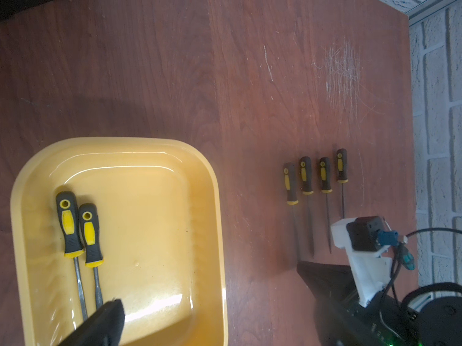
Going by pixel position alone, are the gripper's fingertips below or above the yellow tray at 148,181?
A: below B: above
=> A: below
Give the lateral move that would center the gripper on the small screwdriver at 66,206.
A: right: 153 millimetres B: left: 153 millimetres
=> B: left: 153 millimetres
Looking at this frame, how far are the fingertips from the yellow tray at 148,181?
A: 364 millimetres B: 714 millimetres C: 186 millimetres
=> C: 186 millimetres
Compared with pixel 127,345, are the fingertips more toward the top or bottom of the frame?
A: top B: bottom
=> A: top
